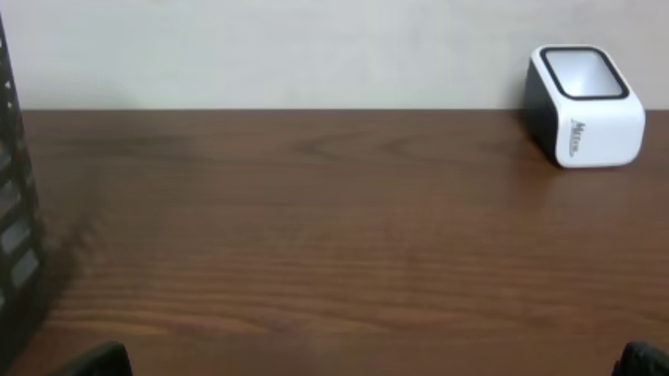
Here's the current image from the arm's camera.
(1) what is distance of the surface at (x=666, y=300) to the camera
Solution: 0.33 m
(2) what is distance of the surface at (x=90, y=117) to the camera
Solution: 0.60 m
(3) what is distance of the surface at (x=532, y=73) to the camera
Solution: 0.54 m
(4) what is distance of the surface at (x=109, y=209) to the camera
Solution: 0.43 m
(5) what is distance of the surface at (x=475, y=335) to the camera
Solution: 0.31 m
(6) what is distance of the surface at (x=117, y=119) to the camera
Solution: 0.59 m
